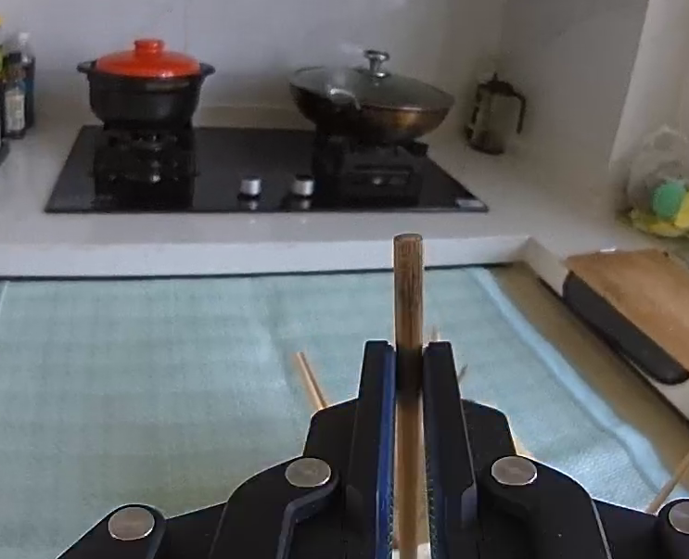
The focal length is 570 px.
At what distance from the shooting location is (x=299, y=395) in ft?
2.086

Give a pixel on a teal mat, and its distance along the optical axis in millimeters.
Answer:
[130, 388], 596 millimeters

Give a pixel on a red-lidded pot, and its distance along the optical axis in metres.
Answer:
(146, 82), 0.854 metres

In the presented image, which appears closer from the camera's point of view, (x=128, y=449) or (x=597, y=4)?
(x=128, y=449)

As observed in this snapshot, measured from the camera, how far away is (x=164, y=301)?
0.738m

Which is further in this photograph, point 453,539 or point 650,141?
point 650,141

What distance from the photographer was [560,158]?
1.169 m

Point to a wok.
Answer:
(373,101)

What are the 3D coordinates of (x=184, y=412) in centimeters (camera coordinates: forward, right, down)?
(57.9, -17.0, 14.2)

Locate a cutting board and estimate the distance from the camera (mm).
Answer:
(672, 310), 722 mm

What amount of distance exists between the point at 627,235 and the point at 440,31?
0.683m

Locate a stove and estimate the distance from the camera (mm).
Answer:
(260, 180), 901 mm

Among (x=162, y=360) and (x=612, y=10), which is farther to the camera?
(x=612, y=10)

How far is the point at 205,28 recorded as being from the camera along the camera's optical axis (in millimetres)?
1145

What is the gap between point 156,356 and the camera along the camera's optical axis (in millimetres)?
646

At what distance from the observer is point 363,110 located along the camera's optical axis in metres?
0.930

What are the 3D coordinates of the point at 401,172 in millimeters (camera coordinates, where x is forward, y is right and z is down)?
(1059, 105, -199)

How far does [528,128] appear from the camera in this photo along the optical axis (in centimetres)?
126.8

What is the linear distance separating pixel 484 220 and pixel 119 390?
26.12 inches

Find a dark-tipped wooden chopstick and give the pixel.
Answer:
[408, 305]

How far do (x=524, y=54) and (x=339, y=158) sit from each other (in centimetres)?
57.7

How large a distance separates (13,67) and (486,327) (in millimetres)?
1007

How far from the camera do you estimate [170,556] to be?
7.3 centimetres
